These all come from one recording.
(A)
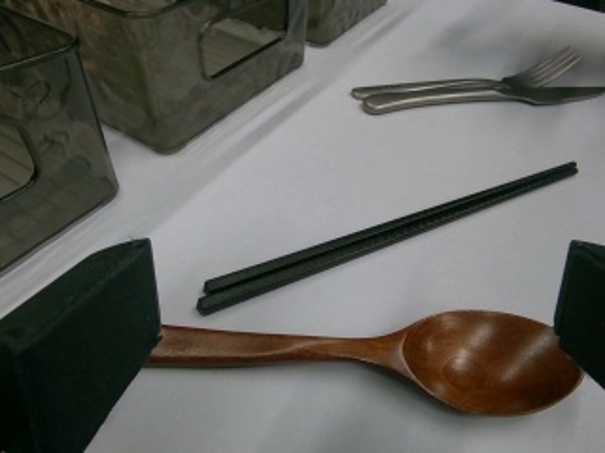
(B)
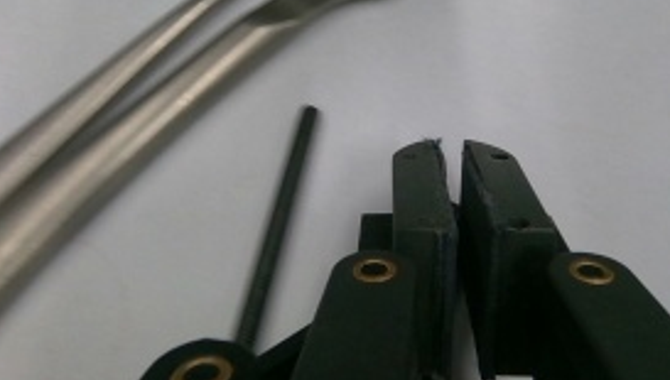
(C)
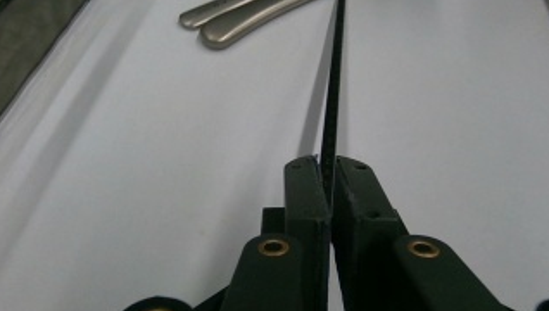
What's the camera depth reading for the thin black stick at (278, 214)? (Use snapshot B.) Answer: 116 millimetres
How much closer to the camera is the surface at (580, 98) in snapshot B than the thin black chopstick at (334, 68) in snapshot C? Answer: 62 millimetres
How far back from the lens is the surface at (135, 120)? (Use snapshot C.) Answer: 160 millimetres
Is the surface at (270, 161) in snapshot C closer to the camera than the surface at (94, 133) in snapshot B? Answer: no
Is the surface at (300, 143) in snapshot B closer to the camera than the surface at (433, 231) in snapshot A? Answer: yes
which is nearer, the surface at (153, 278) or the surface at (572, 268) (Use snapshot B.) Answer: the surface at (572, 268)
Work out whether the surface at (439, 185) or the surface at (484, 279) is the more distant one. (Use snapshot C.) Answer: the surface at (439, 185)
